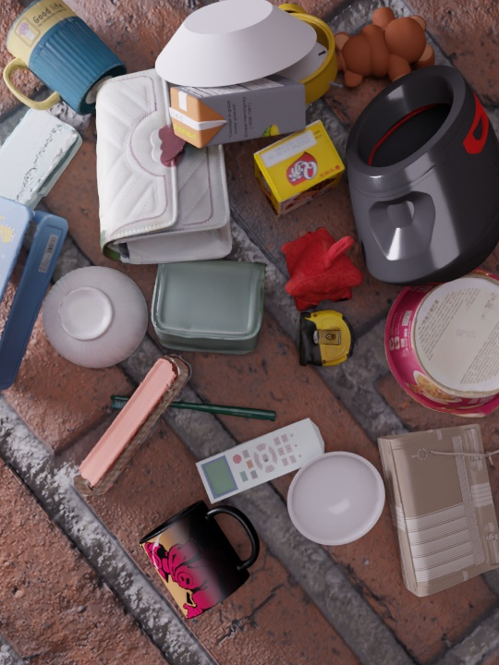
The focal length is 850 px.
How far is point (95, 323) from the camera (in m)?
0.917
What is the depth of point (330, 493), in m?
0.943
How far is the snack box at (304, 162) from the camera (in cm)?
95.0
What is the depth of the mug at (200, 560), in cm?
92.8
